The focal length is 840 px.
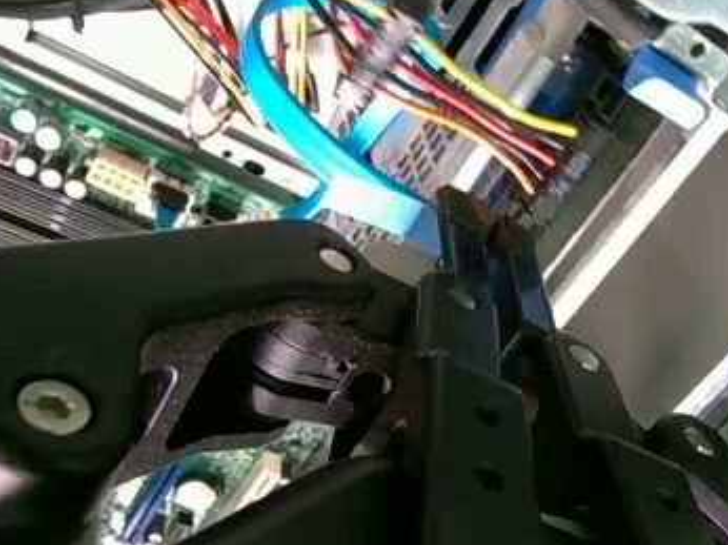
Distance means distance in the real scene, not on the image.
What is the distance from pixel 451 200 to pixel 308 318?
5.6 centimetres

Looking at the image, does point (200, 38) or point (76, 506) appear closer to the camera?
point (76, 506)

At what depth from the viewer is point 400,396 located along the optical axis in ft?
0.331

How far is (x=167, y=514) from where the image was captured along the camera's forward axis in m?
0.423

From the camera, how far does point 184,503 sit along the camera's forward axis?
1.374ft

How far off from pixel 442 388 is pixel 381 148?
6.71 inches

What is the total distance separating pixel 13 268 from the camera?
83 mm

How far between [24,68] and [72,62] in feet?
0.055

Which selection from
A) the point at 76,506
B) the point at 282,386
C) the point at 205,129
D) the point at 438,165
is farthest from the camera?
the point at 205,129

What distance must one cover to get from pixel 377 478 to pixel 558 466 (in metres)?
0.031

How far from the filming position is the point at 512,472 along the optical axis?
0.279 ft

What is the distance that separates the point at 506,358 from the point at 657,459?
0.036 meters

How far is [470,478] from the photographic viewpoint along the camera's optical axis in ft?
0.267

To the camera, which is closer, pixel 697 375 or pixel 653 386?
pixel 697 375

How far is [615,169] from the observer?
7.29 inches

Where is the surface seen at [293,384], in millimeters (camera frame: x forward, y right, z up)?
(111, -9, -15)

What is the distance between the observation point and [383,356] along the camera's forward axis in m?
0.114

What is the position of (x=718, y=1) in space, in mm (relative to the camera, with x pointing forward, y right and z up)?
(150, 65, 50)

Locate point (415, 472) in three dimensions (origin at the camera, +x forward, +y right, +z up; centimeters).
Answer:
(8.4, 0.5, -2.0)

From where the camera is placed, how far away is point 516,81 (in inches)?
7.14

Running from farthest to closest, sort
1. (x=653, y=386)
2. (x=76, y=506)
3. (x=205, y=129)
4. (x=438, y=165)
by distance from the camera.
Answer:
(x=205, y=129) > (x=653, y=386) > (x=438, y=165) > (x=76, y=506)

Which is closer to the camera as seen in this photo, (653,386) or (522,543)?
(522,543)

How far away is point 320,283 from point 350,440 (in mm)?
24
